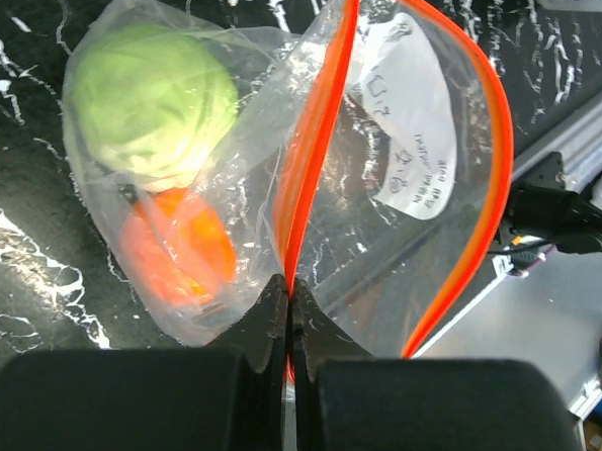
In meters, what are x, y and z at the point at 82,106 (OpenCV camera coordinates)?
(-0.138, -0.075, 0.246)

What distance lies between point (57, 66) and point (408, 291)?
15.43 inches

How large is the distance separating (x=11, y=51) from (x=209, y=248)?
0.577 ft

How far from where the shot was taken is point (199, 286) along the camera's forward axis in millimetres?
293

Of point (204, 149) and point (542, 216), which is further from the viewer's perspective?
point (542, 216)

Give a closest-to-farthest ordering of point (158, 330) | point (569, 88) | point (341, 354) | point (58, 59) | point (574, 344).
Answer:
point (341, 354) < point (58, 59) < point (158, 330) < point (569, 88) < point (574, 344)

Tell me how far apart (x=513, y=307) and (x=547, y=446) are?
24.27 inches

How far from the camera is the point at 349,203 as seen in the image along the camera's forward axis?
15.47 inches

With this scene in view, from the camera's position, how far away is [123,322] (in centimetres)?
30.9

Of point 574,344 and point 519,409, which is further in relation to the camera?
point 574,344

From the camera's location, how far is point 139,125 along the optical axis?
0.24 m

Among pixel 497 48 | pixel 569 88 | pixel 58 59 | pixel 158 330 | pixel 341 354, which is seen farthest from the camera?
pixel 569 88

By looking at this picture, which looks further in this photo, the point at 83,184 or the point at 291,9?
the point at 291,9

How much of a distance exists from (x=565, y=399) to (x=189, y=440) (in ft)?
2.92

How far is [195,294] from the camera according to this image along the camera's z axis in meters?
0.29

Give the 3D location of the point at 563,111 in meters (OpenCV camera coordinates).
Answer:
(0.360, -0.156, 0.541)

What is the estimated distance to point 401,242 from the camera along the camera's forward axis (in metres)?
0.44

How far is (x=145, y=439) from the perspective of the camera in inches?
1.19

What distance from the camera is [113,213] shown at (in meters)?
0.28

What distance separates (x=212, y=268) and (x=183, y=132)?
0.327ft

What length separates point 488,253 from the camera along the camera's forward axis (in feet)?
1.65

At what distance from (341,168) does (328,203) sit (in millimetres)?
36

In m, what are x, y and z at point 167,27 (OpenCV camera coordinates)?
(-0.093, -0.138, 0.274)
